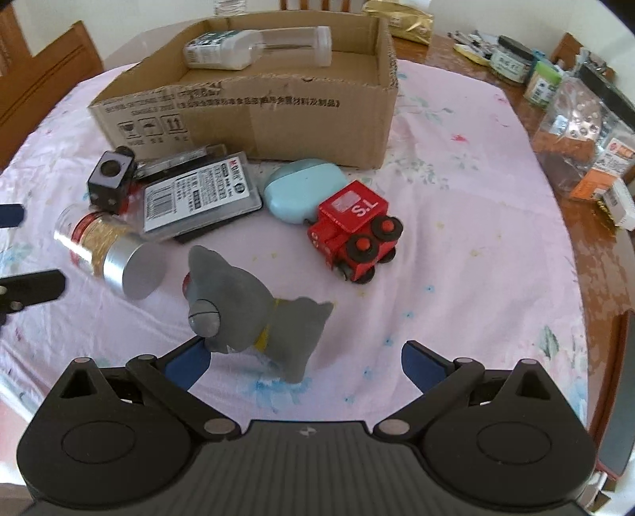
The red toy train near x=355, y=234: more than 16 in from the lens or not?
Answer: No
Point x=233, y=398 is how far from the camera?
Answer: About 5.9 in
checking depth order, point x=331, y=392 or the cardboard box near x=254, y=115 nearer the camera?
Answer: Point x=331, y=392
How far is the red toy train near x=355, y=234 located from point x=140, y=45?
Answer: About 64.4 in
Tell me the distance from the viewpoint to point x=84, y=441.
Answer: About 1.6 in
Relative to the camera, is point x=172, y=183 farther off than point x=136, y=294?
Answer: Yes
